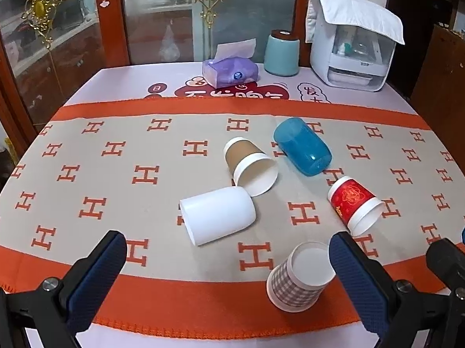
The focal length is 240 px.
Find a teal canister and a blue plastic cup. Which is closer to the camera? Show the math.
Teal canister: at (281, 53), depth ≈ 66.0 cm
Blue plastic cup: at (303, 147), depth ≈ 40.4 cm
Compare the depths: 40.4 < 66.0
Closer: blue plastic cup
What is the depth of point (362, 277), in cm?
7.4
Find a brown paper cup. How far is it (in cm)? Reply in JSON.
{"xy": [250, 166], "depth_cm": 36.1}
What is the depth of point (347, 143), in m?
0.485
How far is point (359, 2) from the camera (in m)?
0.498
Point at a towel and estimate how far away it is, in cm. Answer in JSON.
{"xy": [359, 15], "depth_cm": 50.1}
